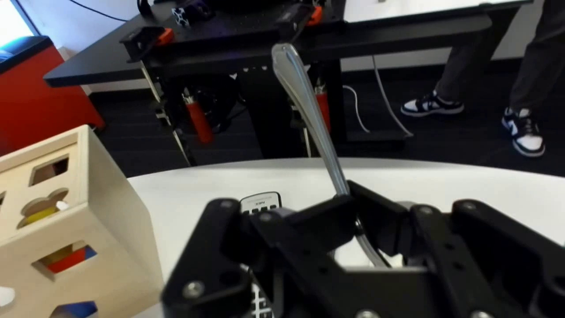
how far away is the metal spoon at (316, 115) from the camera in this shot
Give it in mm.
160 mm
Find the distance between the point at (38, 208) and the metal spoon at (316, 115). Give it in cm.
25.9 cm
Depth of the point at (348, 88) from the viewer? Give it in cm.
213.7 cm
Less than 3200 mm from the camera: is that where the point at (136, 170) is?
yes
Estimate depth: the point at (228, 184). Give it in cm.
43.6 cm
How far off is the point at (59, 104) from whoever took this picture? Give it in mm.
1969 mm
